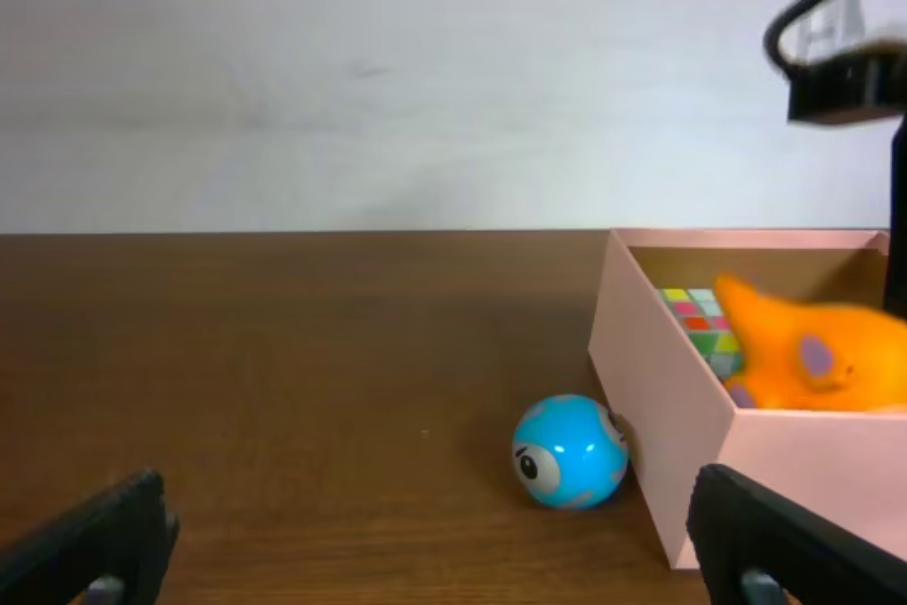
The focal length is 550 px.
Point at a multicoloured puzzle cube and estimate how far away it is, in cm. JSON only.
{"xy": [694, 308], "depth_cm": 36.8}
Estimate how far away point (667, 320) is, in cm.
28.0
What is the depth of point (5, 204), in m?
0.590
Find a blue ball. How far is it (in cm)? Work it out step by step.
Position in the image: (571, 452)
Opposite edges: (513, 452), (627, 452)
Size in pixels = 627 - 513 = 114 px
True size ≈ 5.8 cm
Depth = focal length × true size / size in pixels = 550 × 5.8 / 114 = 28.0 cm
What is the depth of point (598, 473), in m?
0.265
